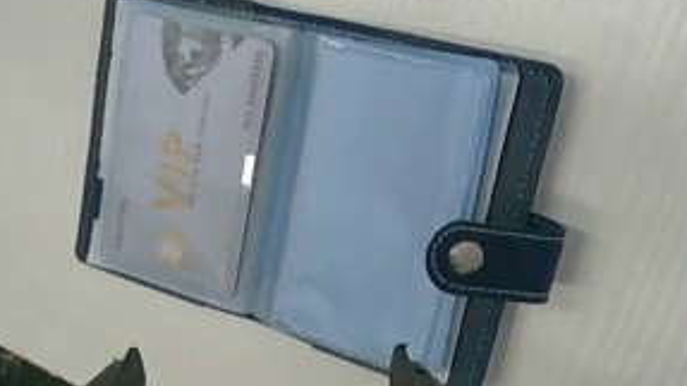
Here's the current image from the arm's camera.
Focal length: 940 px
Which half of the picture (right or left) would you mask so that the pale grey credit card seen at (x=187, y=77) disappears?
Left.
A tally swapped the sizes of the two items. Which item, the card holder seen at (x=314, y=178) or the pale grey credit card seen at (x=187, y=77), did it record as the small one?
The card holder.
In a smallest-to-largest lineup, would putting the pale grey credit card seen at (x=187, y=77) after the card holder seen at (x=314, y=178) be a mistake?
Yes.
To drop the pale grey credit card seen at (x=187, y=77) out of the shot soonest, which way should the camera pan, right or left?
Right.
